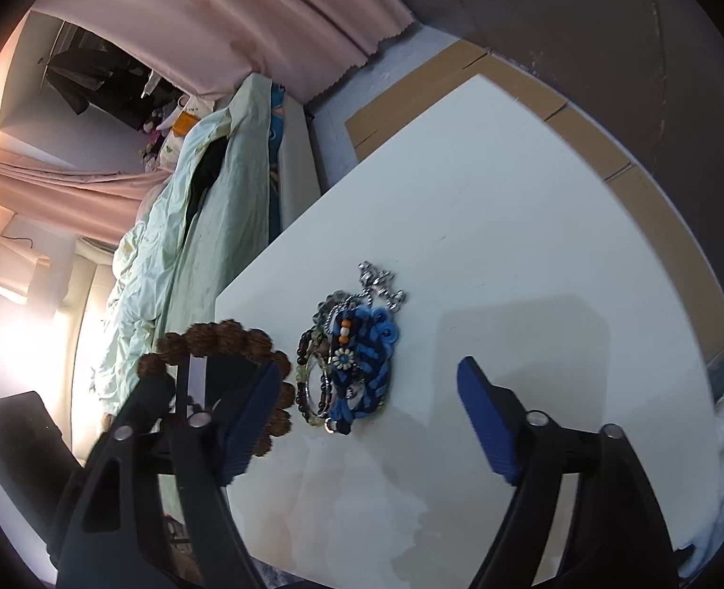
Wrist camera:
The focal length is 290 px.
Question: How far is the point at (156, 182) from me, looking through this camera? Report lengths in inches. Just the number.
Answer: 58.5

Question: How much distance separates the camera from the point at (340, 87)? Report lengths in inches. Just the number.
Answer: 53.4

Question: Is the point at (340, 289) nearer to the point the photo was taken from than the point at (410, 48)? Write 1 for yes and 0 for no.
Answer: 1

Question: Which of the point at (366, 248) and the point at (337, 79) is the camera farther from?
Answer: point at (337, 79)

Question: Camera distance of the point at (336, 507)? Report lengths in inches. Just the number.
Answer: 7.0

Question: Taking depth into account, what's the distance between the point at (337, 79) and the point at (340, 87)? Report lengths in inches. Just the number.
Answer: 2.9

